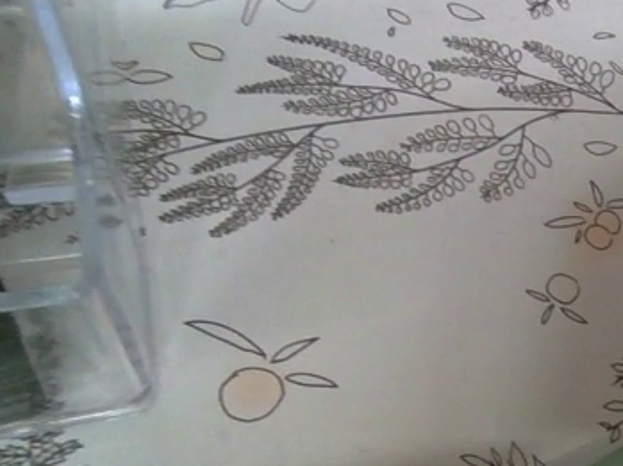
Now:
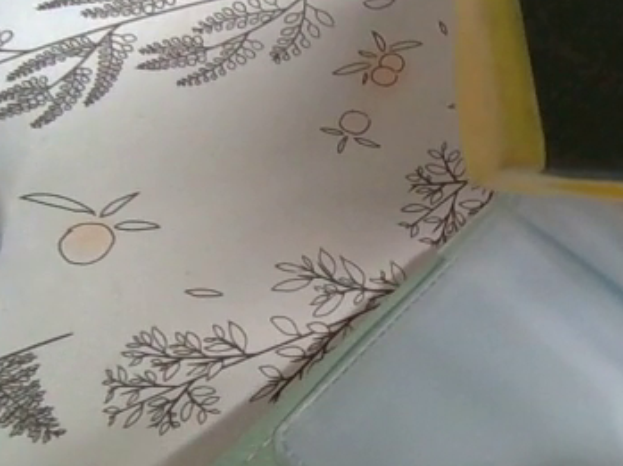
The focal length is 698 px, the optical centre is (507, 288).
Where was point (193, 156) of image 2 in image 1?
[384, 301]
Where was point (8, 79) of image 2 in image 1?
[192, 171]
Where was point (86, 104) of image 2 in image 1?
[274, 217]
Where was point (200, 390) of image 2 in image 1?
out of view
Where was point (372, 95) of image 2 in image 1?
[584, 258]
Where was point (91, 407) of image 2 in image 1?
out of view
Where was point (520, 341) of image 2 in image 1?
out of view
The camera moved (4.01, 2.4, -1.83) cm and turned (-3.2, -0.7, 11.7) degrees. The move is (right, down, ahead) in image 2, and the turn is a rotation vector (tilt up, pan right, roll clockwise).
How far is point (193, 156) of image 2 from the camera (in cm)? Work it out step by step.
Same point in image 1: (384, 301)
Lens distortion: small
Without the rotation = (384, 301) rotated by (3.2, 0.7, -11.7) degrees = (394, 286)
Shift in x = 394 - 193 = 201 px
Pixels from centre = 394 - 507 = -113 px
Depth = (focal length · move right - pixels from centre · move ahead) / shift = (698 · 4.01 - (-113) · (-1.83)) / 201 = (2798.98 - 206.79) / 201 = 2592.19 / 201 = 12.9 cm
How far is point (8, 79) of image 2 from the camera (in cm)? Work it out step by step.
Same point in image 1: (192, 171)
Lens distortion: too large to triangulate
Depth ≈ 12.5 cm
